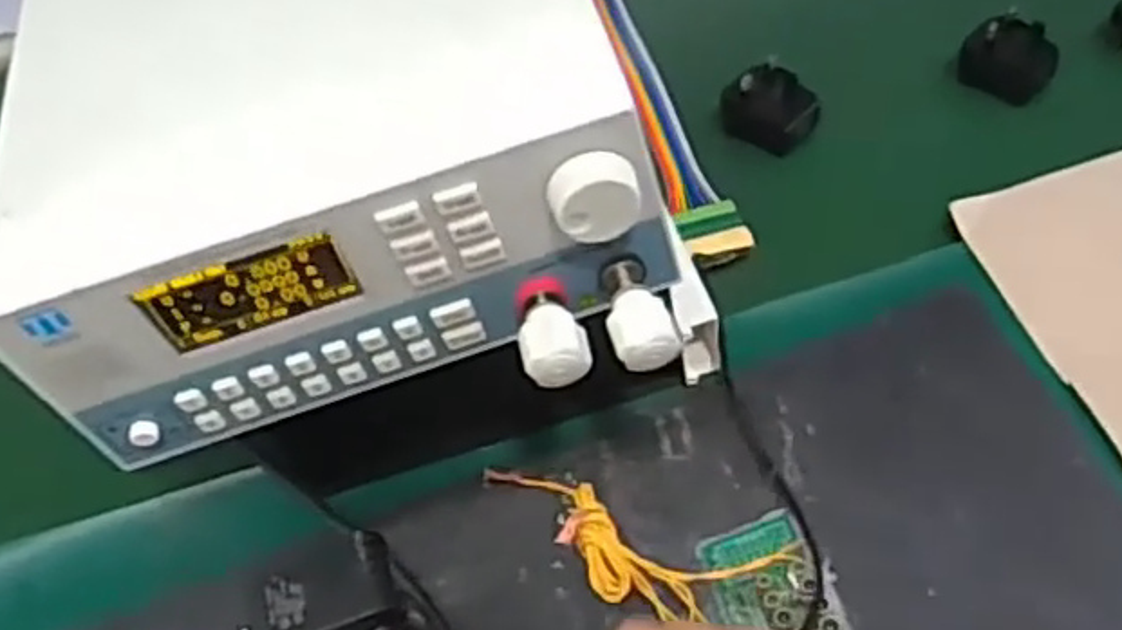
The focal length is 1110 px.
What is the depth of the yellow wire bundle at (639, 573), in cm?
46.7
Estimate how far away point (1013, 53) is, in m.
0.637
